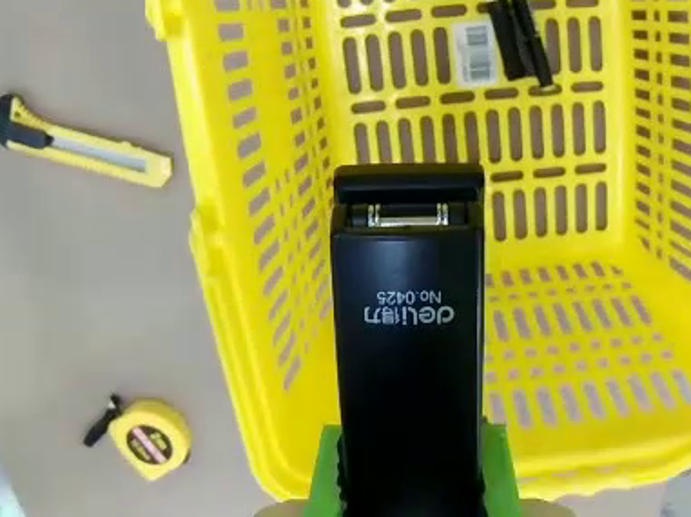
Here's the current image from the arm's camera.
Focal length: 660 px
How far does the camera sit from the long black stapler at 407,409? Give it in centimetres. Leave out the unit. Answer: 11.3
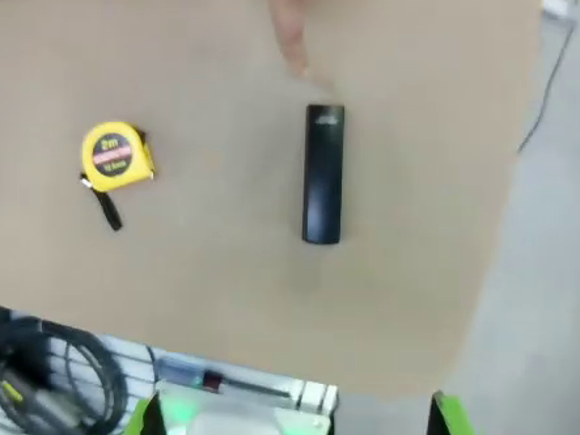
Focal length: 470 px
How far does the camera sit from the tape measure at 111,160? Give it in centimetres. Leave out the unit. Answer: 39.5
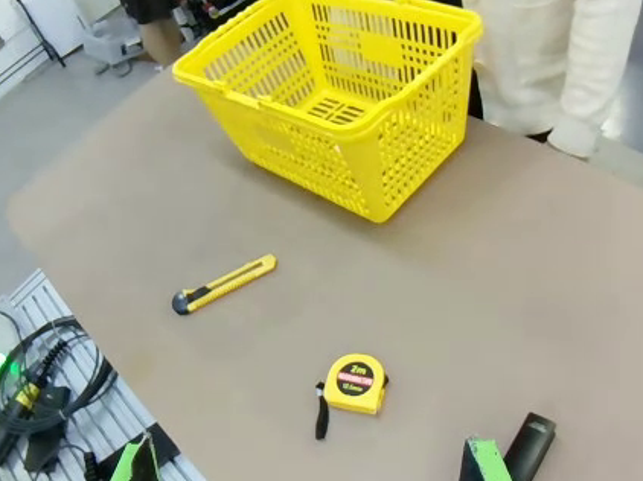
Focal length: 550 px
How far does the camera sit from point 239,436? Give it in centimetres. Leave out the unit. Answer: 55.5
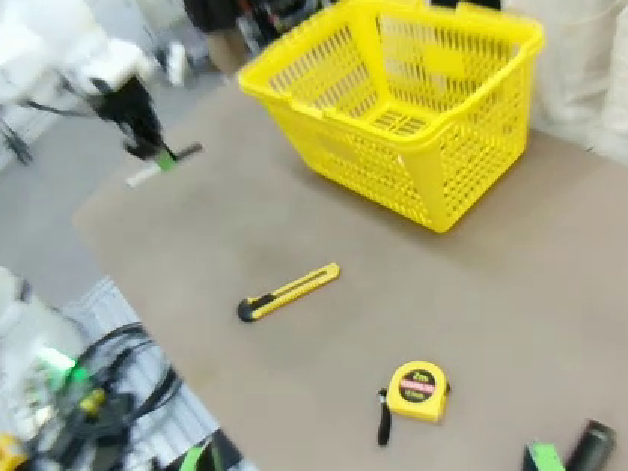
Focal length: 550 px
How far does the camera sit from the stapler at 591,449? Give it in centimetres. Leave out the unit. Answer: 40.4
